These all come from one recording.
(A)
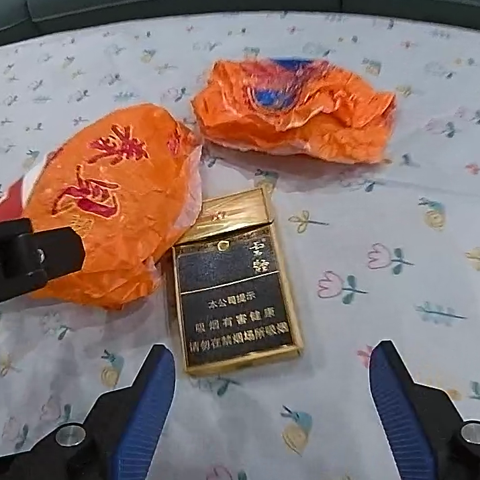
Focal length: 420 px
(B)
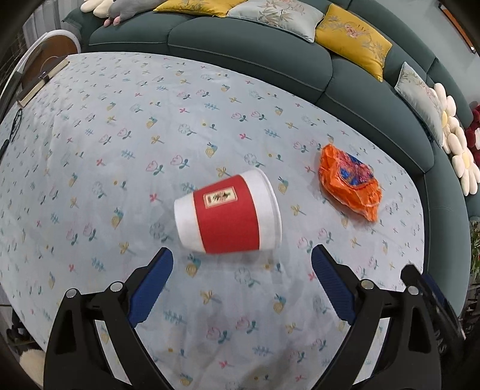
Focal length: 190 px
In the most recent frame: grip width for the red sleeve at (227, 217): 47 mm
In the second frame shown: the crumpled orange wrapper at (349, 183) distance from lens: 224 mm
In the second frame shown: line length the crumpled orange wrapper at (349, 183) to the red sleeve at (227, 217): 181 mm
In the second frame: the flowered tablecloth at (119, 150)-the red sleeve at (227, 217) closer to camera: the red sleeve
